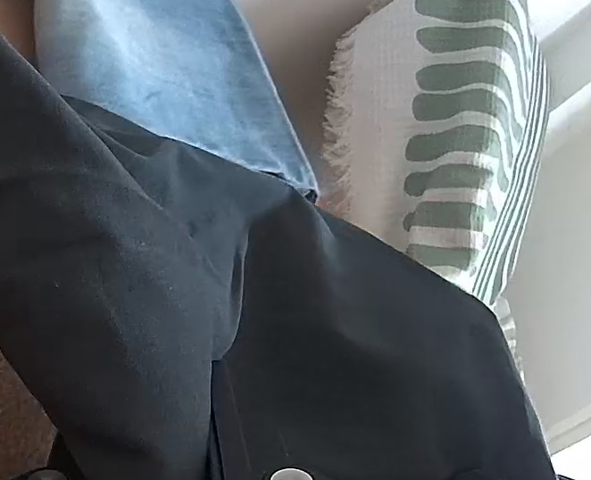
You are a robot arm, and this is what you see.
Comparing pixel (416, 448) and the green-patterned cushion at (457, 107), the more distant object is the green-patterned cushion at (457, 107).
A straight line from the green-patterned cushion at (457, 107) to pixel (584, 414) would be 44 inches long.
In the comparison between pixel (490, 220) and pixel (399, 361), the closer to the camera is pixel (399, 361).
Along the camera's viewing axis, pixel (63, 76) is 10 inches out.
